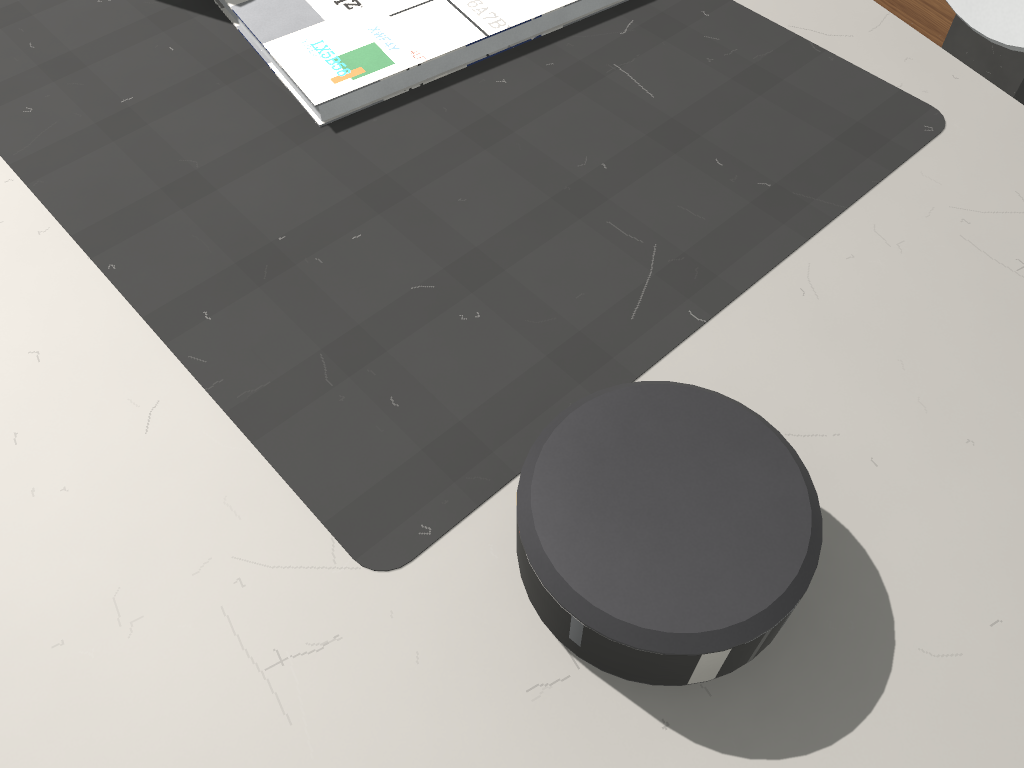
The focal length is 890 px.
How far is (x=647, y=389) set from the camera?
0.268m

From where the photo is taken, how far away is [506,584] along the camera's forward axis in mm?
270

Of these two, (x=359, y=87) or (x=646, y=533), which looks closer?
(x=646, y=533)

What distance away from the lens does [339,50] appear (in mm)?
405

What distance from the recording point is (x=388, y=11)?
1.387 feet

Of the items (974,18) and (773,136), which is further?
(773,136)

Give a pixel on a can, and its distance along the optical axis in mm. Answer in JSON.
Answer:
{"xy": [665, 531], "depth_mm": 241}

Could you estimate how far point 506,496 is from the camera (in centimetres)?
28.7

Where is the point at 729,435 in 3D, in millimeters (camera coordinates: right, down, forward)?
(63, 15, 258)

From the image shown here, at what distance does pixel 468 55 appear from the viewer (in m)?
0.414

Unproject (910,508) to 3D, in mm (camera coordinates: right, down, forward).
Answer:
(126, 39, 283)

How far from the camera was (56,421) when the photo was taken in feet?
1.001

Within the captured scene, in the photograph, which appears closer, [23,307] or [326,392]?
[326,392]

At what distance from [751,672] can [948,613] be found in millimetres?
63

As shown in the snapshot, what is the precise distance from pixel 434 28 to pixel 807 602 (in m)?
0.301

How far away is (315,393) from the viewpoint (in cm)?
31.0

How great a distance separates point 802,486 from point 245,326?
0.202 m

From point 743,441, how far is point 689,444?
1.6cm
